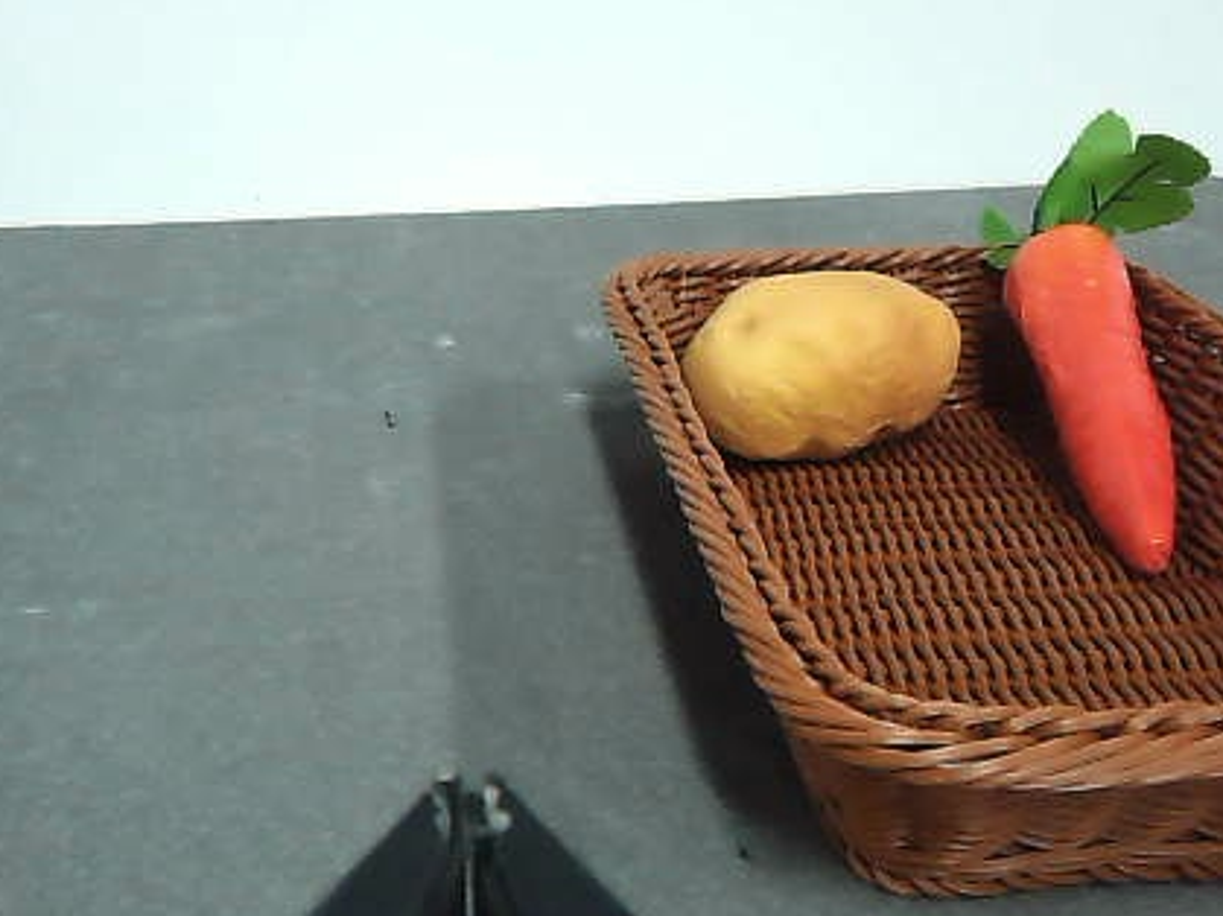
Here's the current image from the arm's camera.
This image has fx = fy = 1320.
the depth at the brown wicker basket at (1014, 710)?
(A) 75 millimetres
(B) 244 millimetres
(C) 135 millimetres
B
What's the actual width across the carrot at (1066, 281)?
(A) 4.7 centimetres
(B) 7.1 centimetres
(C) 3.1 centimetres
C
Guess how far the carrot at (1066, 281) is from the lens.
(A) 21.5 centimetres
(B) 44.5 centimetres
B
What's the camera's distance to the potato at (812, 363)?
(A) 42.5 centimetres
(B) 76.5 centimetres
A
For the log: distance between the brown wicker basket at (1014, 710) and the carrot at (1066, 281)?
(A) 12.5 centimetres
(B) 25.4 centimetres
B
